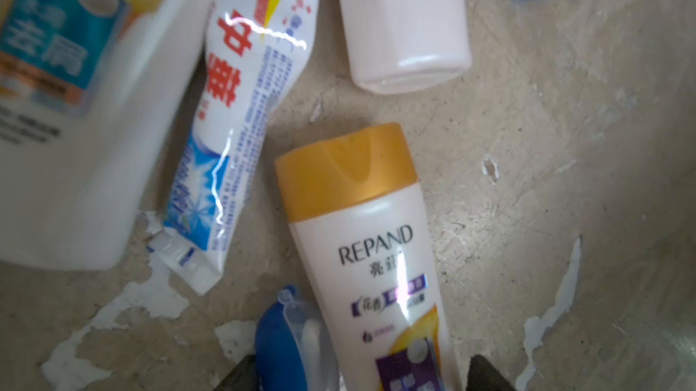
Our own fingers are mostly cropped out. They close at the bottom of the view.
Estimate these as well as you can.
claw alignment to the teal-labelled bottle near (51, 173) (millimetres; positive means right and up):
[-68, 67]
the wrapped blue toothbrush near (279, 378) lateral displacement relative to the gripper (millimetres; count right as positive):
-26
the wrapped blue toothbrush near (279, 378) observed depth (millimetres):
86
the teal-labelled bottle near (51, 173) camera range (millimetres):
62
